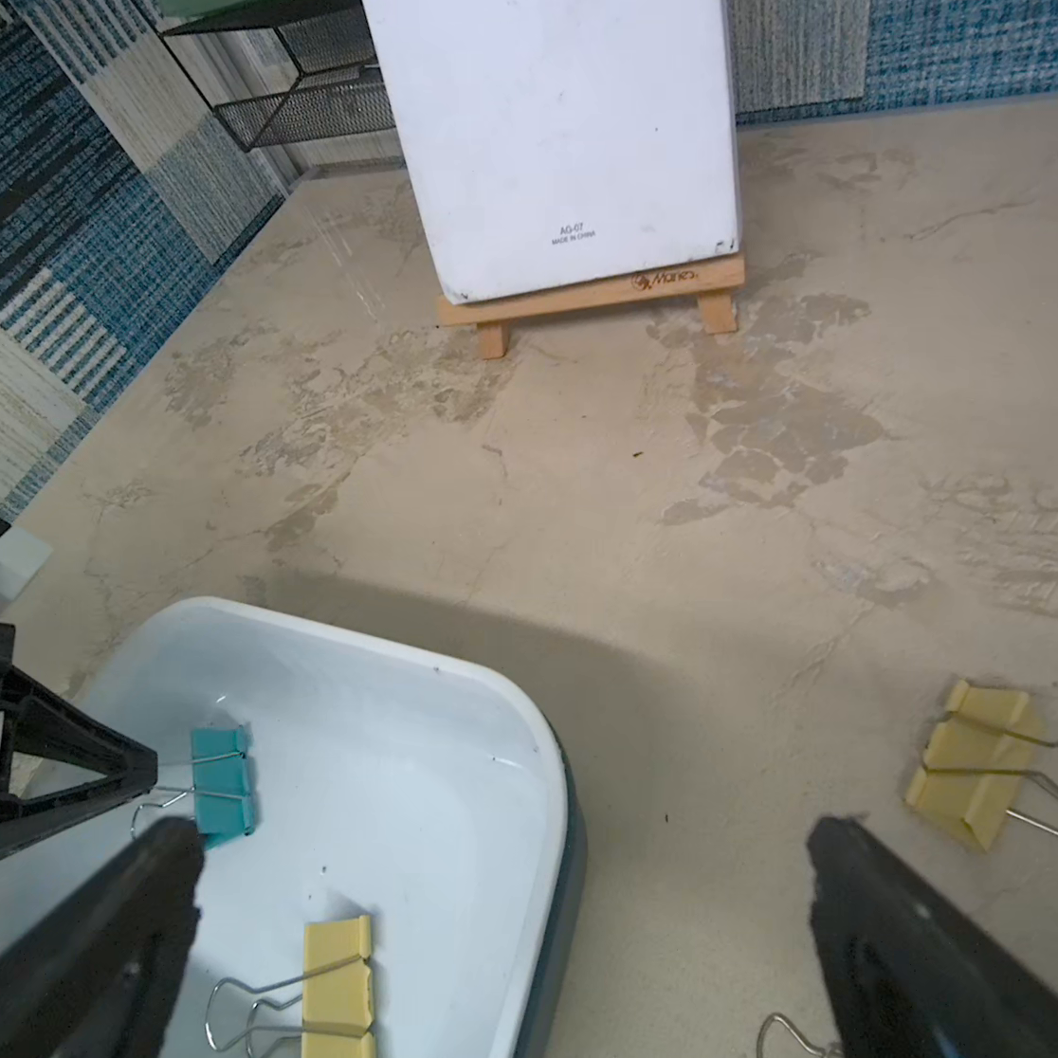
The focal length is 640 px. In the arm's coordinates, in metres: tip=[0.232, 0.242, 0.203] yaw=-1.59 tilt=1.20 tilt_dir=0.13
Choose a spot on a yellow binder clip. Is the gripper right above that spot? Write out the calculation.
Yellow binder clip: pixel (337, 977)
Where the gripper would land: (687, 996)
Error right in the picture ≈ -0.128 m
Error up in the picture ≈ 0.006 m
Picture right, in the arm's axes = (cos(yaw), sin(yaw)) = (cos(-1.59), sin(-1.59)) = (-0.019, -1.000)
Picture up, in the arm's axes = (-sin(yaw), cos(yaw)) = (1.000, -0.019)
Move = error right × picture right + error up × picture up = -0.128 × (-0.019, -1.000) + 0.006 × (1.000, -0.019) = (0.008, 0.128) m
Target = tip + move = (0.232, 0.242) + (0.008, 0.128) = (0.240, 0.370) m
Length of the move = √(0.008² + 0.128²) = 0.128 m
Lined up (within 0.02 m)? 0.128 ≥ 0.02, so no
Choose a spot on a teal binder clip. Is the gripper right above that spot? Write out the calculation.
Teal binder clip: pixel (221, 782)
Where the gripper would land: (687, 996)
Error right in the picture ≈ -0.210 m
Error up in the picture ≈ 0.081 m
Picture right, in the arm's axes = (cos(yaw), sin(yaw)) = (cos(-1.59), sin(-1.59)) = (-0.019, -1.000)
Picture up, in the arm's axes = (-sin(yaw), cos(yaw)) = (1.000, -0.019)
Move = error right × picture right + error up × picture up = -0.210 × (-0.019, -1.000) + 0.081 × (1.000, -0.019) = (0.085, 0.208) m
Target = tip + move = (0.232, 0.242) + (0.085, 0.208) = (0.317, 0.450) m
Length of the move = √(0.085² + 0.208²) = 0.225 m
Lined up (within 0.02 m)? 0.225 ≥ 0.02, so no
